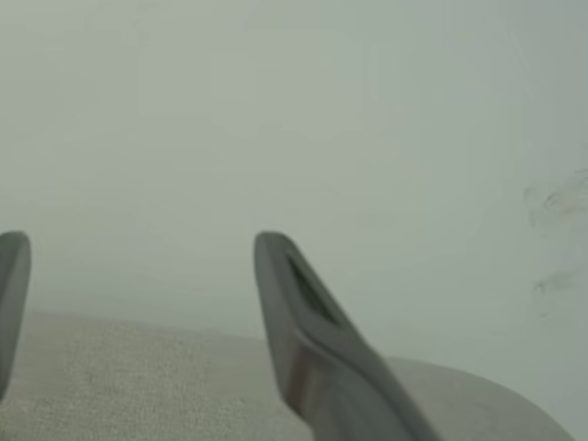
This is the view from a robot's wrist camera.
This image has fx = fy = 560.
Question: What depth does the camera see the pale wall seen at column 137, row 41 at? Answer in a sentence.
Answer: The pale wall seen at column 137, row 41 lies at roughly 536 millimeters from the camera.

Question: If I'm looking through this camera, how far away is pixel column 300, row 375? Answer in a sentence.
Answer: In this image, the depth of pixel column 300, row 375 is roughly 86 millimeters.

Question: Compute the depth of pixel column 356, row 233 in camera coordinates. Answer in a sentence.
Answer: The estimated depth of pixel column 356, row 233 from the camera is 643 millimeters.

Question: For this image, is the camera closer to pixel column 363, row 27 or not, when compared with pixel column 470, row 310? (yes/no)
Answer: Yes

